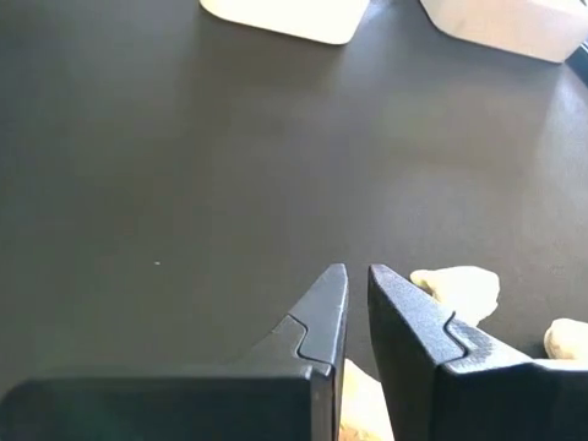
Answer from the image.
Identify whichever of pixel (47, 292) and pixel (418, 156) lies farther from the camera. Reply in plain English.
Seen from the camera, of pixel (47, 292) and pixel (418, 156) the further one is pixel (418, 156).
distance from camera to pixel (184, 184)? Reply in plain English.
From the lens, pixel (184, 184) is about 19.5 cm away.
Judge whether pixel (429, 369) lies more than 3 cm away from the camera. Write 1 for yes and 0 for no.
1
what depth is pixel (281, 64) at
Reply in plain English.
From the viewpoint of this photo, pixel (281, 64) is 28.1 cm away.
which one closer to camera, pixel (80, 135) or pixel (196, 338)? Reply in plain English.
Measured from the camera, the closer of pixel (80, 135) and pixel (196, 338) is pixel (196, 338).
